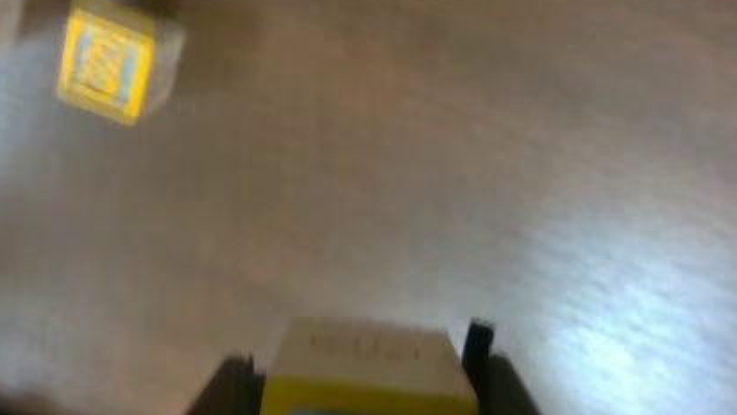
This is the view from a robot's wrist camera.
The camera's distance to point x=650, y=8 comes out to 21 centimeters.
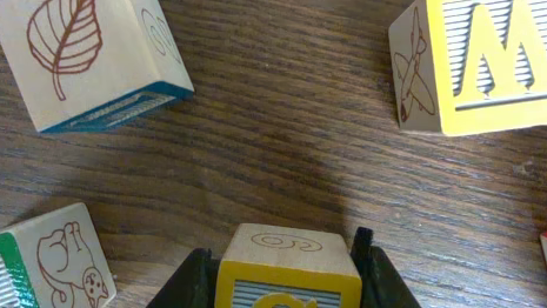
The camera's distance to point x=114, y=109 comes out to 9 centimeters.
